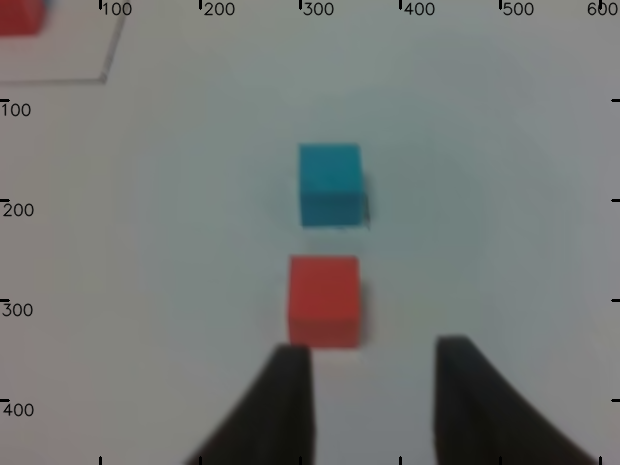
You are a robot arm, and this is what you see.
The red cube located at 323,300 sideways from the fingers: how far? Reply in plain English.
The side-to-side move that centers the gripper on the red cube located at 323,300 is 0.3 inches left.
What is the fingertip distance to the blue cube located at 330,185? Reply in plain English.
The gap between the jaw tips and the blue cube located at 330,185 is about 11.7 inches.
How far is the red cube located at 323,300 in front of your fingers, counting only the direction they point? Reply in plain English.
The red cube located at 323,300 lies ahead of the gripper tips, along the gripper axis, by 8.5 inches.
